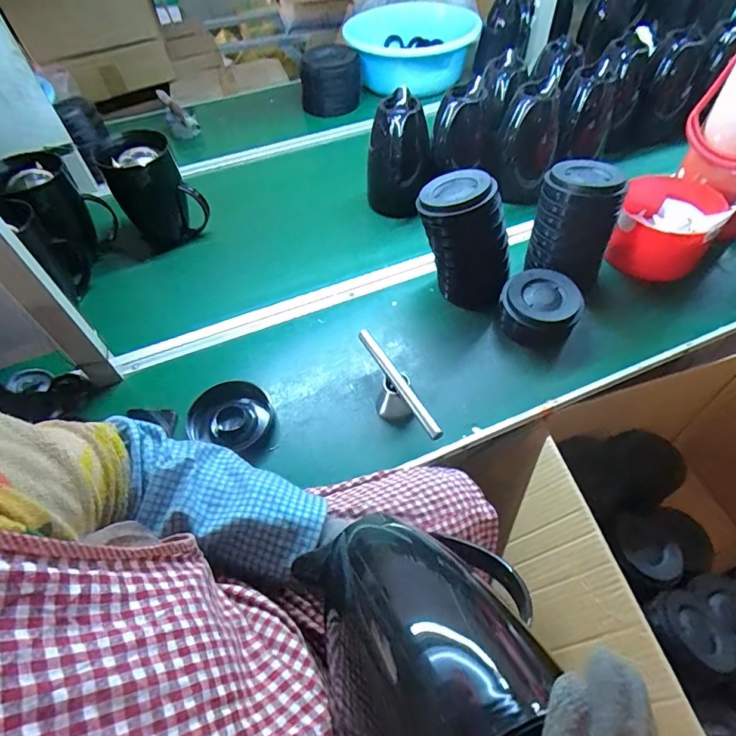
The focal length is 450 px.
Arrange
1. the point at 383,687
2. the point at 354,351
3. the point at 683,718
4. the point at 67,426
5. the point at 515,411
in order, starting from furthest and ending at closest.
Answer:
the point at 354,351 > the point at 515,411 > the point at 683,718 > the point at 67,426 > the point at 383,687

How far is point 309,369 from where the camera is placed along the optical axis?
0.729 m

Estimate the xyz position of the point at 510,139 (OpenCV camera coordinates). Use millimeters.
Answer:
(278, -446, 887)

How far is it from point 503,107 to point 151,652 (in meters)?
1.007

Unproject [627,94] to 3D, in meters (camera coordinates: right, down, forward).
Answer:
(0.571, -0.602, 0.999)

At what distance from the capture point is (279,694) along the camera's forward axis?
281 millimetres

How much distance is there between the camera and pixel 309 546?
1.212 ft

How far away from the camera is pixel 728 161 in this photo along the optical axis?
772 mm

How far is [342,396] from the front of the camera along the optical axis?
0.693 meters

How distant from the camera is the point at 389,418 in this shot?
669 millimetres

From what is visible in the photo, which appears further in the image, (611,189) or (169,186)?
(169,186)

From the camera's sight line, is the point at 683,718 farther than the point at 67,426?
Yes

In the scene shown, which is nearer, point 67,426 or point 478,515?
point 67,426

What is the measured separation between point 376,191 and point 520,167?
30.0cm

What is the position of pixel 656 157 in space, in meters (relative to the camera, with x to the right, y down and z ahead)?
(0.678, -0.494, 1.066)

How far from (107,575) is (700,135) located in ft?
3.465

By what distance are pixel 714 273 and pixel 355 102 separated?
0.984 metres

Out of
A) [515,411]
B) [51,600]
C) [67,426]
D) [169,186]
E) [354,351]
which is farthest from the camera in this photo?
[169,186]

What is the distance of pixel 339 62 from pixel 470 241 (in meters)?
0.749

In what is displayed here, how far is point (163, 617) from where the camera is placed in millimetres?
256

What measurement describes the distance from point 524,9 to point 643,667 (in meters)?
1.470

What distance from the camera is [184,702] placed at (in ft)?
0.752

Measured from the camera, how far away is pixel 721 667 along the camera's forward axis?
64.2cm
